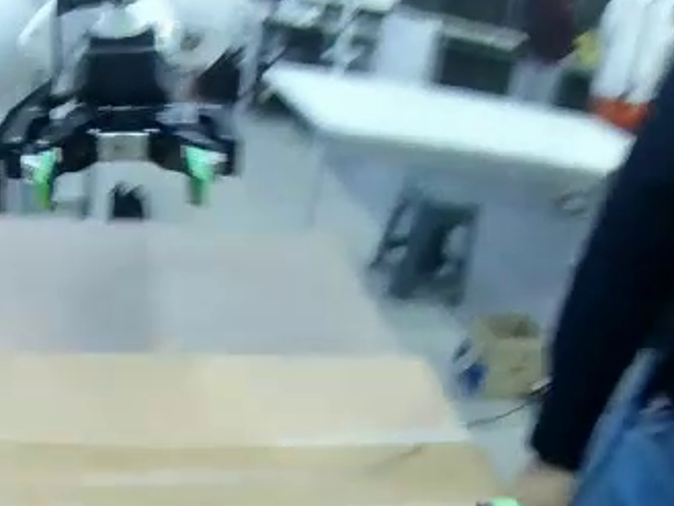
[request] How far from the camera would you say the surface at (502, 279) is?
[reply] Measured from the camera, the surface at (502, 279) is 326.9 centimeters away.
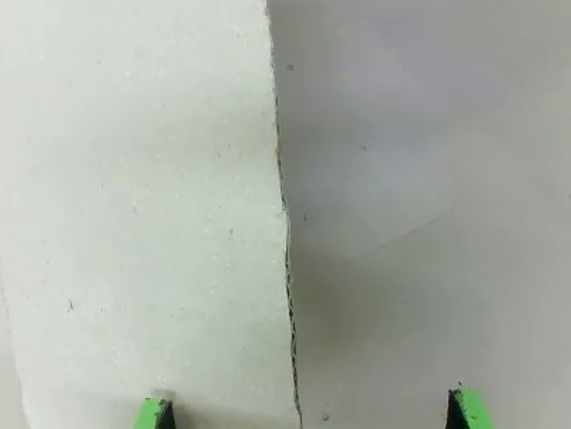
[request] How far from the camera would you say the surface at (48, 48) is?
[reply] Measured from the camera, the surface at (48, 48) is 15.8 centimeters away.
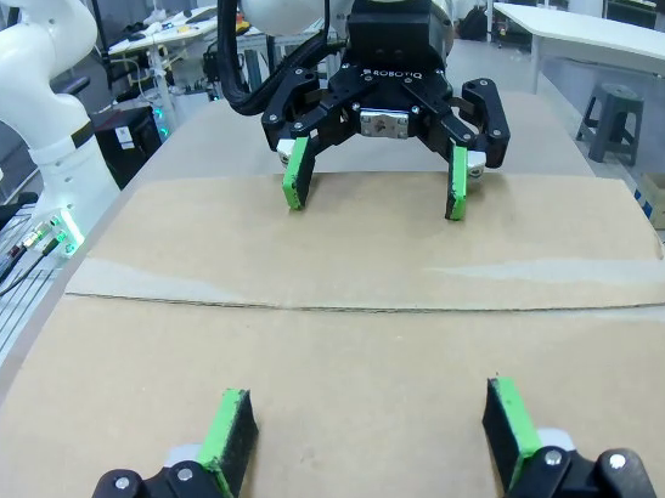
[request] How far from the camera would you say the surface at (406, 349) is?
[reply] Measured from the camera, the surface at (406, 349) is 17.0 centimeters away.
